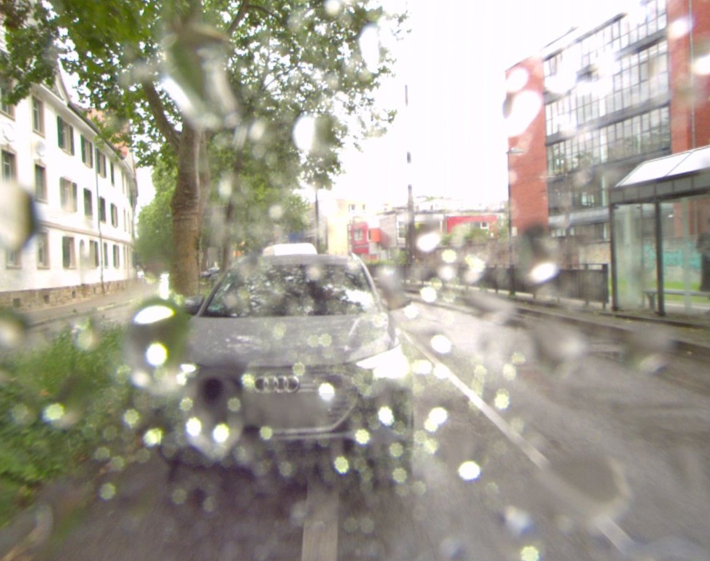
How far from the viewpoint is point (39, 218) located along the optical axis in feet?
81.5

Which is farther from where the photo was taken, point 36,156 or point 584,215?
point 584,215

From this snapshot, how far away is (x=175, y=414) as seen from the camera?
3.75m

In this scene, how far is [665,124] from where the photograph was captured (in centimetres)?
3551

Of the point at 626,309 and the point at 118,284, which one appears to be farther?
the point at 118,284

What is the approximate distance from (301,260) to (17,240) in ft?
37.6

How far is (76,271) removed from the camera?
3024 centimetres

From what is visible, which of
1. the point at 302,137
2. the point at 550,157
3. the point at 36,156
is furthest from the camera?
the point at 550,157

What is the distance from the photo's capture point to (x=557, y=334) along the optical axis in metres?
12.1

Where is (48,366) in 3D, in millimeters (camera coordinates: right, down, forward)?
(-3875, 1075, 7231)

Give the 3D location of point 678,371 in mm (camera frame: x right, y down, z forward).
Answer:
(4440, 1253, 8239)

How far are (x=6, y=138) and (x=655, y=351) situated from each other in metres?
23.0

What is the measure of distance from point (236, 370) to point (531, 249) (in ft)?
114

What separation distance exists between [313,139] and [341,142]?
107 centimetres

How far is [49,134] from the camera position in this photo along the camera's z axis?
2644 cm

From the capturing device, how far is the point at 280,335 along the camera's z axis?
4108 mm

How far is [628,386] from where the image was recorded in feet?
24.1

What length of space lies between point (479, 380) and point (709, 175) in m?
5.68

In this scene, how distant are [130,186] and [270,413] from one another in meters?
50.1

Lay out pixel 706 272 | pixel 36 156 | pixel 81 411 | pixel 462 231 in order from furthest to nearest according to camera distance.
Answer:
pixel 462 231, pixel 36 156, pixel 706 272, pixel 81 411

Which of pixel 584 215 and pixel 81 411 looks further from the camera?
pixel 584 215

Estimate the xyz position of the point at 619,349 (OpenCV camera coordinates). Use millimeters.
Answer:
(4511, 1181, 10192)

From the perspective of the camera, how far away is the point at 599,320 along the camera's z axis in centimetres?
1259
